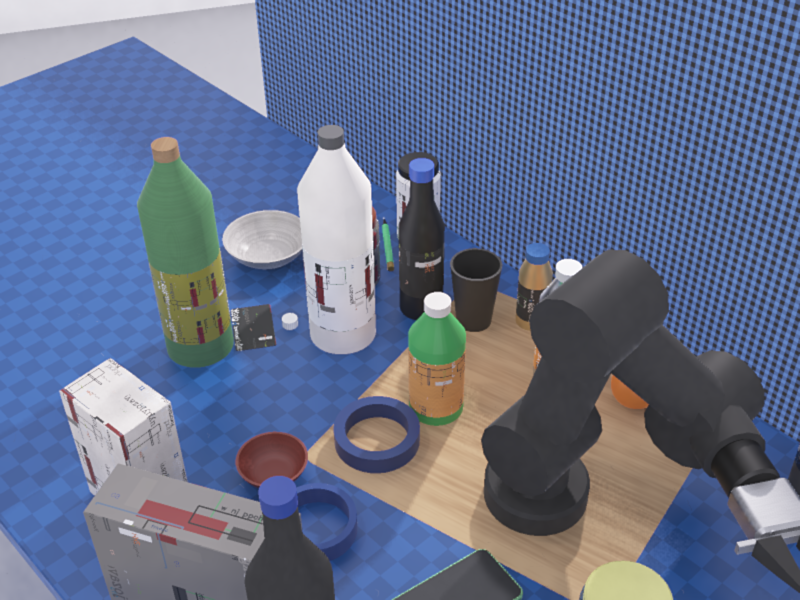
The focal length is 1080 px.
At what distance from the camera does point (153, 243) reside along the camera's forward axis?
1.27m

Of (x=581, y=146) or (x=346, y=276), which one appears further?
(x=581, y=146)

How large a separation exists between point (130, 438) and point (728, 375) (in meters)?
0.62

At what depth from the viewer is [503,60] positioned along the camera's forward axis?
1.80 m

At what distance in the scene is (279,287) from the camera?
59.66 inches

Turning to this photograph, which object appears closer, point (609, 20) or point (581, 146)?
point (609, 20)

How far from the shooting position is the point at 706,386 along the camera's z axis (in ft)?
3.58

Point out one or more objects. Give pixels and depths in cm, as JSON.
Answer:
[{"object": "bowl", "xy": [264, 239], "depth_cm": 159.3}]

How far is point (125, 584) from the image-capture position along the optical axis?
1091 millimetres

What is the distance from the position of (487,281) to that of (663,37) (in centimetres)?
46.9

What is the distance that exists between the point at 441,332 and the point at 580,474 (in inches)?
8.76

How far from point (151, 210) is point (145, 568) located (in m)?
0.41

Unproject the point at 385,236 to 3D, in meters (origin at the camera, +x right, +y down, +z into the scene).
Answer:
(-0.021, -0.094, 1.587)

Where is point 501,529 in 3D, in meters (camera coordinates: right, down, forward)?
(0.112, 0.254, 1.192)

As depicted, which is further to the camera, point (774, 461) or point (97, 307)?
point (97, 307)

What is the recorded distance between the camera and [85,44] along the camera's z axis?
3372 mm

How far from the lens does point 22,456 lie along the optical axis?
4.205ft

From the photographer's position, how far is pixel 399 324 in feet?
4.77
